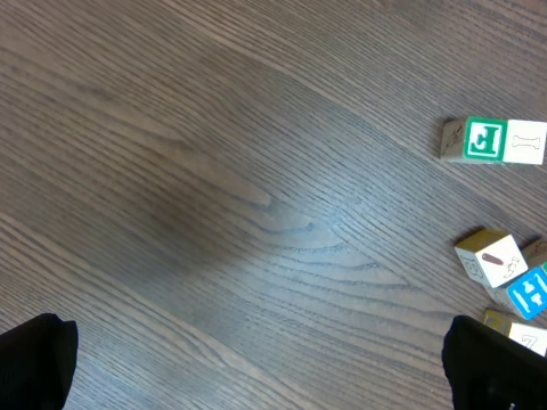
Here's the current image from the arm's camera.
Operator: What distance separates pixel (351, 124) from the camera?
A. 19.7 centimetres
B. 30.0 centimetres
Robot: B.
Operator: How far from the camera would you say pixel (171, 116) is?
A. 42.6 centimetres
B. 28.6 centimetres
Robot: B.
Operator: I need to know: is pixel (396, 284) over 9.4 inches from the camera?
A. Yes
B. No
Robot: A.
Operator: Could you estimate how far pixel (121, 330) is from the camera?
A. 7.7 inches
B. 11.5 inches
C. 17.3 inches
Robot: B.
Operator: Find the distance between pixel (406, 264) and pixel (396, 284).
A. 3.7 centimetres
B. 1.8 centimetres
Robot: B.
